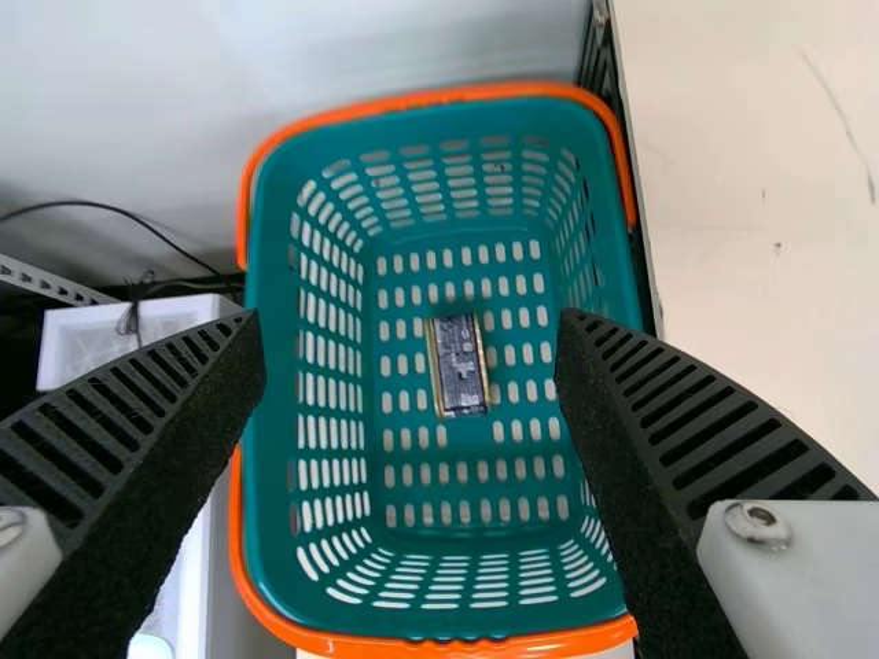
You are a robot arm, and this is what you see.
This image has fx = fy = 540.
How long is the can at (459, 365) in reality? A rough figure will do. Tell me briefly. It's 9 centimetres long.
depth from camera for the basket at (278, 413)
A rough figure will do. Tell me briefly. Estimated at 38 centimetres.
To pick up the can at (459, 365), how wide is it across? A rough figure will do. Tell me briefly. My estimate is 5 centimetres.
